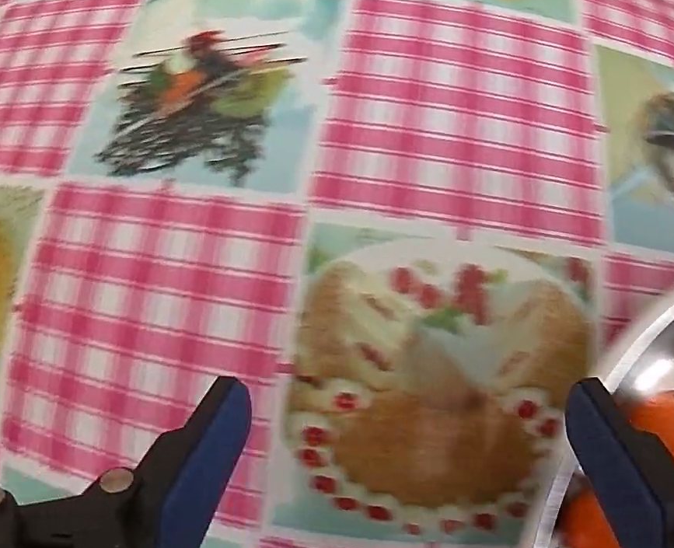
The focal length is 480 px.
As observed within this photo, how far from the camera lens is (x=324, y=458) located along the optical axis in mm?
159

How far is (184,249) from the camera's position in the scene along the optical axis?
0.183 meters

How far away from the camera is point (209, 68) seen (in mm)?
207

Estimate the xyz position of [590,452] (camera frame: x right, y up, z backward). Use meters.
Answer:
(0.055, -0.040, -0.090)

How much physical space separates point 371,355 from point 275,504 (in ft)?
0.212

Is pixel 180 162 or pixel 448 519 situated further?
pixel 180 162

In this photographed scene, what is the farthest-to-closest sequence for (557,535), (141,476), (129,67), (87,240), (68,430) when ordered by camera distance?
(129,67)
(87,240)
(68,430)
(557,535)
(141,476)

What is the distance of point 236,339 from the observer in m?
0.172

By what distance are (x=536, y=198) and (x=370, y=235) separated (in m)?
0.071

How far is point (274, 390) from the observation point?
0.167m

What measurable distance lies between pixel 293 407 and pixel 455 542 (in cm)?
7.6

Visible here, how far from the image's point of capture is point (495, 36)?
20.6 centimetres

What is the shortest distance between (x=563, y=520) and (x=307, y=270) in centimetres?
13.0

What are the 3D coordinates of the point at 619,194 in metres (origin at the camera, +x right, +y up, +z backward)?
(0.124, 0.035, -0.182)

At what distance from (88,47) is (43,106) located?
4.1 cm

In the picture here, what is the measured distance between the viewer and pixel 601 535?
4.68 inches

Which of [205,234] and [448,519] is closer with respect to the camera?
[448,519]

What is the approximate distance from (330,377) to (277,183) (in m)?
0.078

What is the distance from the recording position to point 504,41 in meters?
0.205

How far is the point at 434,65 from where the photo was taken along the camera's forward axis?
0.201m

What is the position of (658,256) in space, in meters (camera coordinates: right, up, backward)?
(0.138, 0.007, -0.173)

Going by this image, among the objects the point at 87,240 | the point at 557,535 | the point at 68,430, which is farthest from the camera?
the point at 87,240

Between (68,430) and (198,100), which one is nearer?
(68,430)
